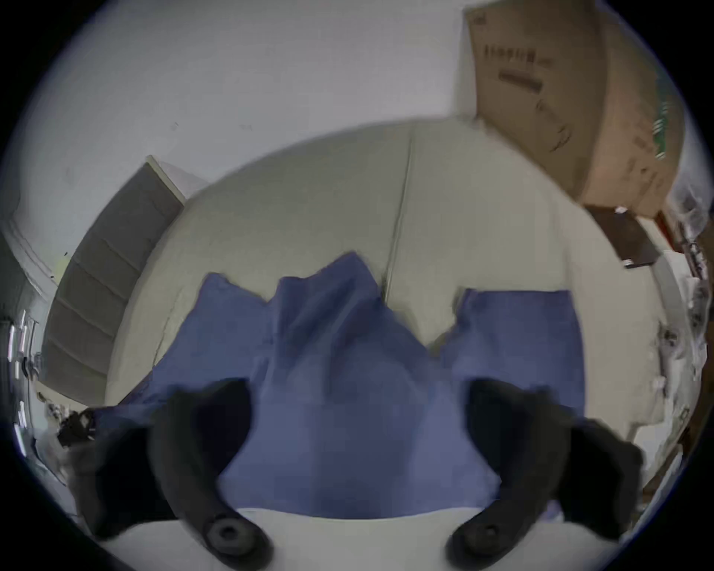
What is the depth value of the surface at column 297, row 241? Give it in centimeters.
Approximately 35.0 centimeters.
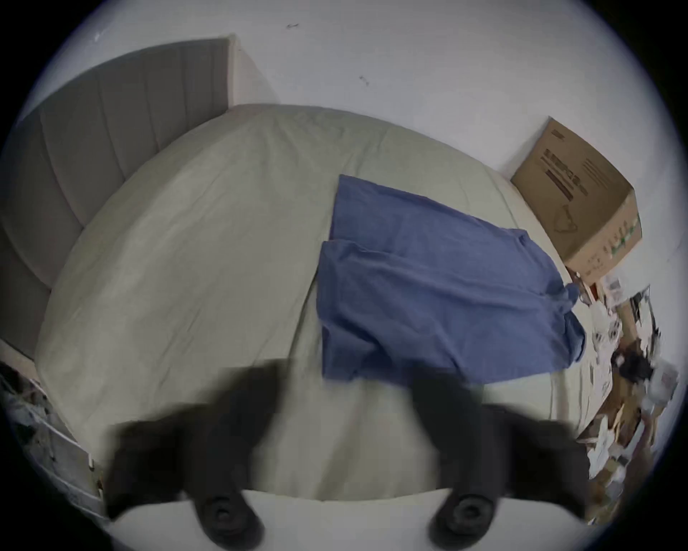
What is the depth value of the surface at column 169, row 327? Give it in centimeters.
Approximately 16.0 centimeters.
